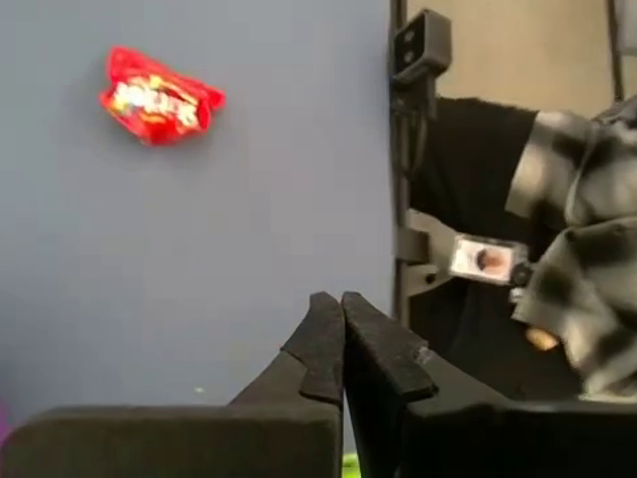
Report the depth value at the surface at 315,286. Use cm. Reply in plain English.
Answer:
The surface at 315,286 has a depth from the camera of 31.7 centimetres.
Give the depth of the surface at 90,156 relative to the camera. Use cm. Reply in plain English.
Answer:
Looking through the camera, the surface at 90,156 is about 26.5 centimetres away.
how about the surface at 506,45, is it farther than 77 centimetres from the camera
Answer:
yes
How far are the surface at 117,186 and the surface at 315,286 from each other? Use cm. Reply in plain English.
Answer:
distance from the surface at 117,186 to the surface at 315,286 is roughly 15.1 centimetres
Could you tell me how far apart the surface at 114,291 and the surface at 506,45 really are? Use cm. Reply in plain English.
Answer:
The distance of the surface at 114,291 from the surface at 506,45 is about 176.4 centimetres.
What's the length of the vector from the surface at 466,361 to the surface at 90,156? Use cm. Reply in plain English.
Answer:
The real-world distance between the surface at 466,361 and the surface at 90,156 is approximately 53.3 centimetres.
